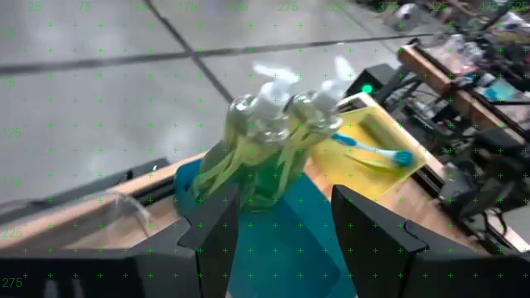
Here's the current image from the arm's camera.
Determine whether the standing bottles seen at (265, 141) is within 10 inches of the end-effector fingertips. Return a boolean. True
